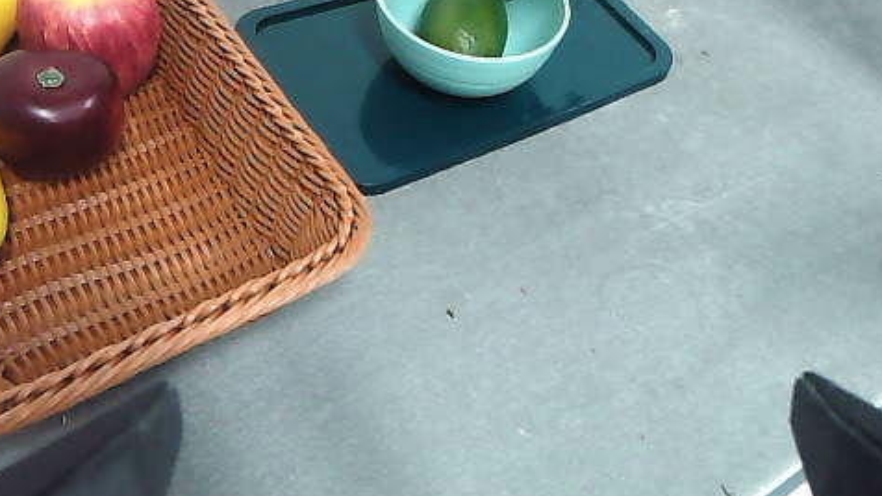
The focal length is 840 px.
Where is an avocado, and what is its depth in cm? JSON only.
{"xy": [466, 15], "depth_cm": 50.1}
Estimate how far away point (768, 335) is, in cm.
45.6
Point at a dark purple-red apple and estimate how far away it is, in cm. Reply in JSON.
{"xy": [50, 111], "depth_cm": 38.4}
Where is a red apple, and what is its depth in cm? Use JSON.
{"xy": [89, 12], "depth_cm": 41.7}
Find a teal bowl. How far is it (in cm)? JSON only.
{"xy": [438, 71], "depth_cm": 48.4}
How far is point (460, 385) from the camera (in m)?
0.41
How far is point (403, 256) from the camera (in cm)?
44.7
